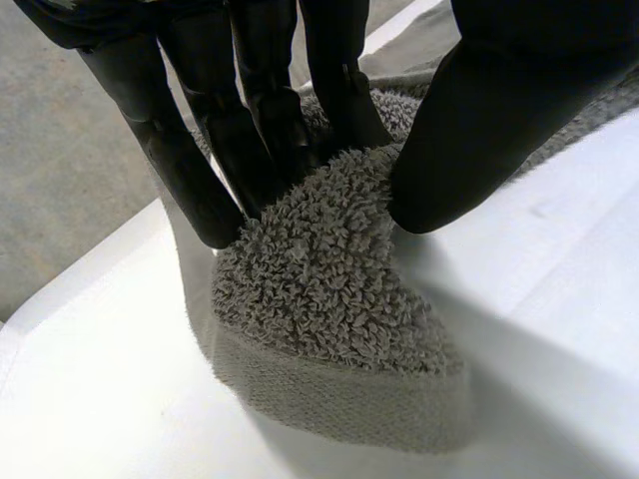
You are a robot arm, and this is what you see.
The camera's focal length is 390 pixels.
The z-distance from the camera to point <144, 173> is 59.3 centimeters.
